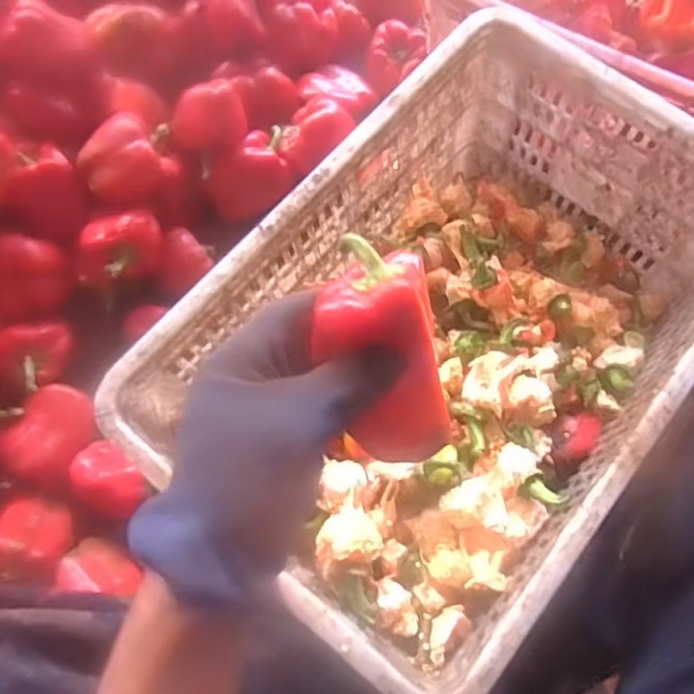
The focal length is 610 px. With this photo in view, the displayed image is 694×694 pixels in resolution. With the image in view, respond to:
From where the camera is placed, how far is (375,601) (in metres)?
0.49

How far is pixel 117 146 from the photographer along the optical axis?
697 millimetres

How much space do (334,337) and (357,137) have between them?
29.8 centimetres

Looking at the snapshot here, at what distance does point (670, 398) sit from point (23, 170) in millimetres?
670

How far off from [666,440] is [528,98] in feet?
1.26

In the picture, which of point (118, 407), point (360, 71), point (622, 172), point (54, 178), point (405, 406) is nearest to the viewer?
point (405, 406)

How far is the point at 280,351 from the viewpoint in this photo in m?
0.29

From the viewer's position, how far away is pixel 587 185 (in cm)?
63.2

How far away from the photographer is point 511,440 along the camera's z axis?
0.55m

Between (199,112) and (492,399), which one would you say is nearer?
(492,399)

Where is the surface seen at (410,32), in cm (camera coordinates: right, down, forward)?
(8.6, -41.9, 78.1)

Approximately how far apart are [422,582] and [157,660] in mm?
288

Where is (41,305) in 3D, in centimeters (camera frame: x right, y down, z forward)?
(-35.0, -5.1, 74.6)

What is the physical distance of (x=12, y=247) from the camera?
707 millimetres

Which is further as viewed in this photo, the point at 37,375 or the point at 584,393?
the point at 37,375

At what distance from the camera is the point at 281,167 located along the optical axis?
30.12 inches

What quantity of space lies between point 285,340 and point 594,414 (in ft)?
1.30

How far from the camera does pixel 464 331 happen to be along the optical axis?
596 mm

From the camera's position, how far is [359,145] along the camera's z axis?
0.52 meters

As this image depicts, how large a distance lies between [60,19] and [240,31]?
0.648 feet

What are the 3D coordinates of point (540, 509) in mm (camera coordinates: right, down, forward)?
(173, 142, 526)

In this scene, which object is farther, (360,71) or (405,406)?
(360,71)

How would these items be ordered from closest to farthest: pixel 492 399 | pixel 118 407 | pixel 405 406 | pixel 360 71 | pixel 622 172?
pixel 405 406 → pixel 118 407 → pixel 492 399 → pixel 622 172 → pixel 360 71
